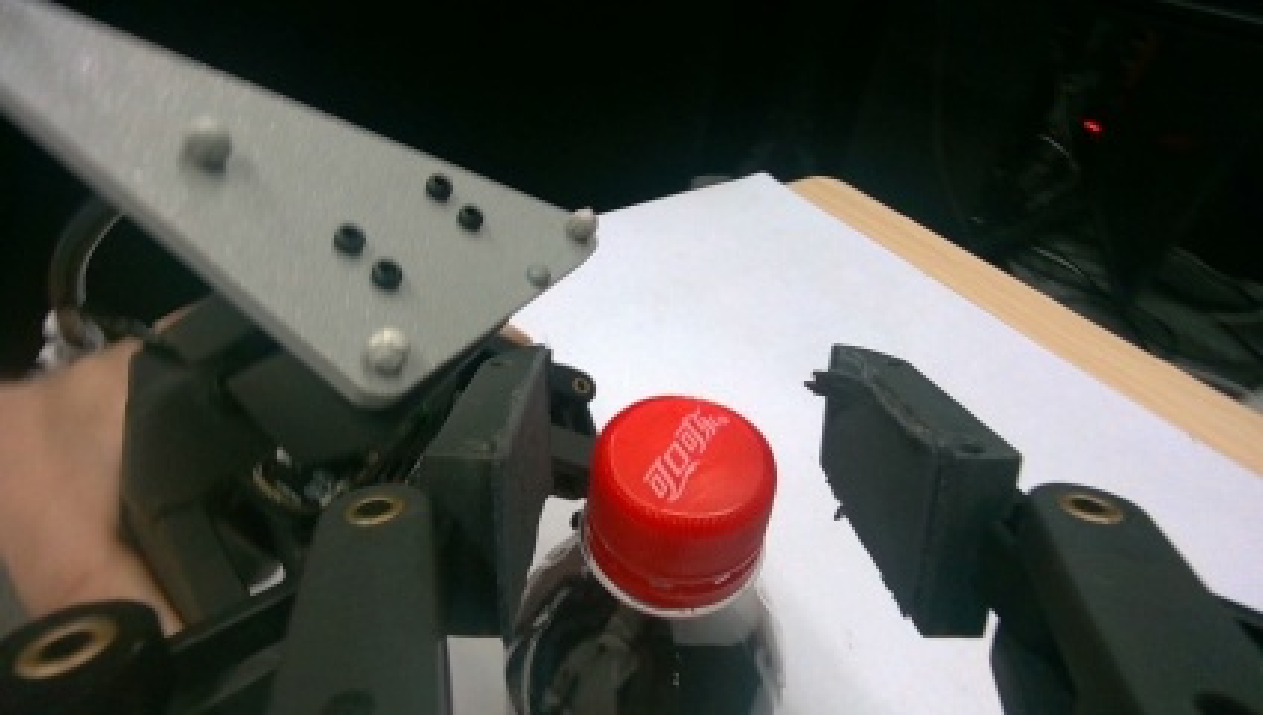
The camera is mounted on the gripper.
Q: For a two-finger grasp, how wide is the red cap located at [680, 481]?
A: roughly 0.030 m
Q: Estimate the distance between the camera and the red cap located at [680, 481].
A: roughly 0.105 m
